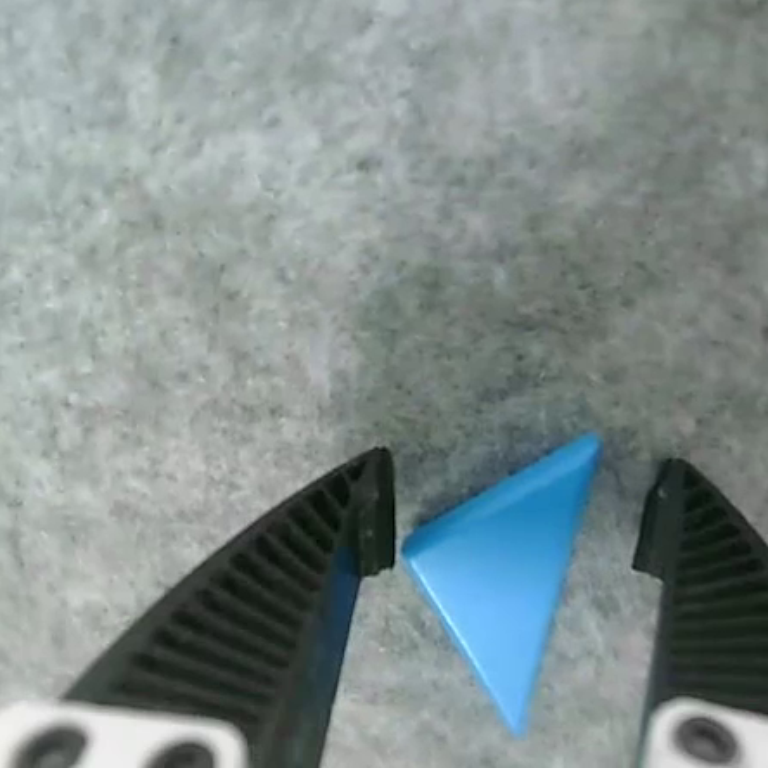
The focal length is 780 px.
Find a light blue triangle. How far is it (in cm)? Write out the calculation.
Location: (509, 569)
Edges: (404, 543), (560, 586)
Size in pixels = √((560 - 404)² + (586 - 543)²) = 162 px
Real size ≈ 2.4 cm
Distance from the camera = focal length × real size / size in pixels = 780 × 2.4 / 162 = 11.6 cm
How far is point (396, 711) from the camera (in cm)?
13.0
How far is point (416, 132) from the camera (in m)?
0.115
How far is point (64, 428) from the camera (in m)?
0.127
